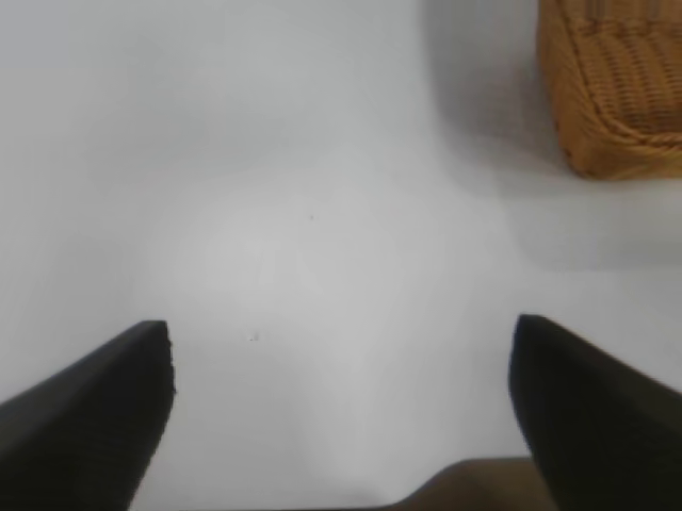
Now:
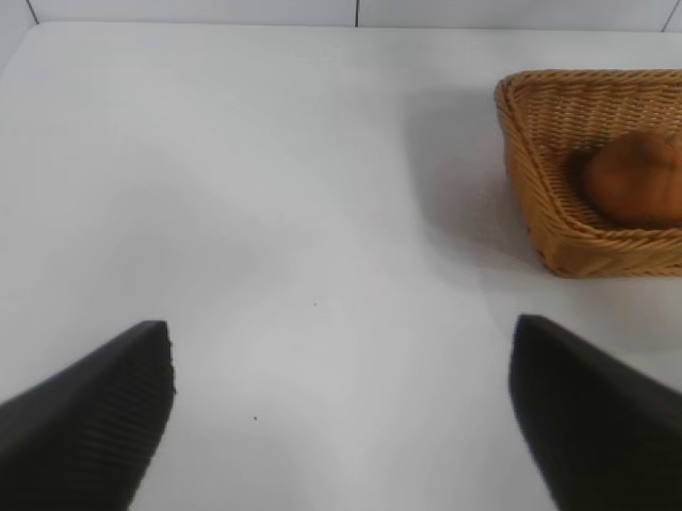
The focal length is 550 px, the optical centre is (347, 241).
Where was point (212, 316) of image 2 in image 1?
[201, 223]
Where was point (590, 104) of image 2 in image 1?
out of view
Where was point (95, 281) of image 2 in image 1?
[69, 182]
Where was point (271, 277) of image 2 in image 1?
[264, 179]
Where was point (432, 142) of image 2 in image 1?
[451, 13]
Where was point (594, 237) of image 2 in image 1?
[636, 143]
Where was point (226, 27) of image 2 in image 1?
out of view
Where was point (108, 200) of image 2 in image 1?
[76, 85]
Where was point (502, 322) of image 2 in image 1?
[518, 231]
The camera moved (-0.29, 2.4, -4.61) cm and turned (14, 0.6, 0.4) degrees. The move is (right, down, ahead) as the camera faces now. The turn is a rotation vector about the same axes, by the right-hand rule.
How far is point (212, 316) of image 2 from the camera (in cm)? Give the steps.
Same point in image 1: (201, 223)
Lens distortion: small
Without the rotation = (201, 223) rotated by (-14, -0.6, -0.4) degrees = (192, 360)
Parallax in y = 360 - 316 = 44 px
Pixels from centre = 360 - 241 = 119 px
Depth = (focal length × move down - pixels from centre × move ahead) / parallax = (550 × 2.4 - 119 × (-4.61)) / 44 = (1320 - (-548.59)) / 44 = 1868.59 / 44 = 42.5 cm
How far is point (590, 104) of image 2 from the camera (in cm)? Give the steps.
Same point in image 1: out of view, so can't triangulate
Depth by eye ≈ 49.9 cm
